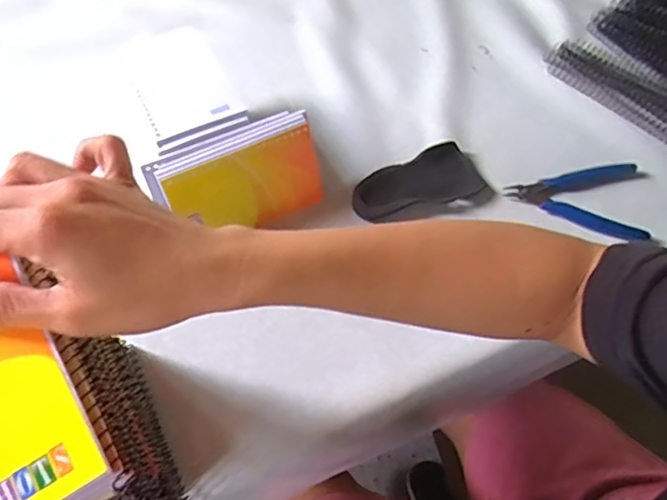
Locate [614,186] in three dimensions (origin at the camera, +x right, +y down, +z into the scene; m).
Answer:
(0.261, -0.059, 0.540)

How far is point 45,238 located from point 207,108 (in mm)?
265

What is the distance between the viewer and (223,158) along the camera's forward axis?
457 millimetres

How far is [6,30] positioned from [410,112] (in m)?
0.467

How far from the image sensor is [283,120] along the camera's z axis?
474 millimetres

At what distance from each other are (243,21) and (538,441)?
0.573 metres

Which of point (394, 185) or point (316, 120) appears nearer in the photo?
point (394, 185)

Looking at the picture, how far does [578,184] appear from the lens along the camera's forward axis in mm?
535

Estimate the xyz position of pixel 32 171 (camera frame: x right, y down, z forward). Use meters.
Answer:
(-0.143, -0.037, 0.265)

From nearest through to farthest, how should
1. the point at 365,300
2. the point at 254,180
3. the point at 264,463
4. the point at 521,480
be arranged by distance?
1. the point at 365,300
2. the point at 264,463
3. the point at 254,180
4. the point at 521,480

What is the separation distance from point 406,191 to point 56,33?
447 mm

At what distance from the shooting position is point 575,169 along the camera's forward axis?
551 millimetres

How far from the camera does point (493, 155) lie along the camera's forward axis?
1.928ft

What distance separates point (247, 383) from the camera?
0.435 meters

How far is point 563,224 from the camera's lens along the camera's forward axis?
1.685ft

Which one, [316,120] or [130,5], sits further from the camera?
[130,5]

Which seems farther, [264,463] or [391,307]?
[264,463]

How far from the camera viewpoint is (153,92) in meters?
0.481

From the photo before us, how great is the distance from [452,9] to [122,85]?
1.269 ft

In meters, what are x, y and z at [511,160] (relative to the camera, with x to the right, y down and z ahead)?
(0.180, -0.090, 0.583)

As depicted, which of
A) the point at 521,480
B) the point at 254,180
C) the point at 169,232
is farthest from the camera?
the point at 521,480

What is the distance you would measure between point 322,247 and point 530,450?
0.429m

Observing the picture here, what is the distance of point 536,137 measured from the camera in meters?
0.576
